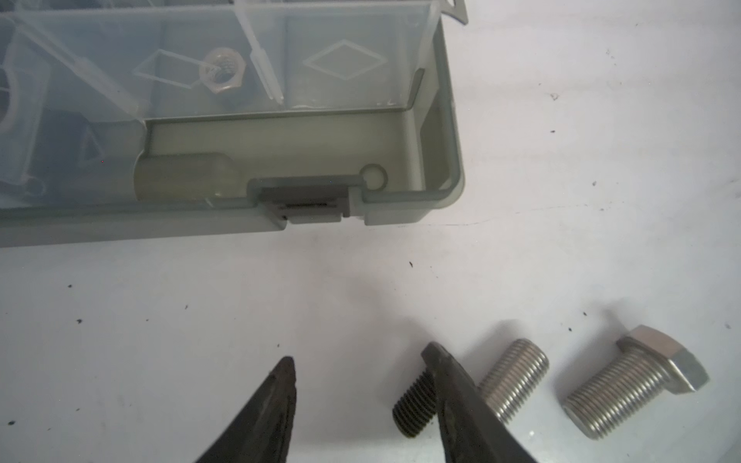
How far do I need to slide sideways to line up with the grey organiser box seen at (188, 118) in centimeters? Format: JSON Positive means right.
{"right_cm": -9.4}

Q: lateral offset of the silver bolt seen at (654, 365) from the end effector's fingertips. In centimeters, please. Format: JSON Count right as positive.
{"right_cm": 11.9}

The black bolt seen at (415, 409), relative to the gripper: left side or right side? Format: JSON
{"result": "right"}

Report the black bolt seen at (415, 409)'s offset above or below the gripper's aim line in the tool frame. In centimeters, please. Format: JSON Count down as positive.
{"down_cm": 2.3}

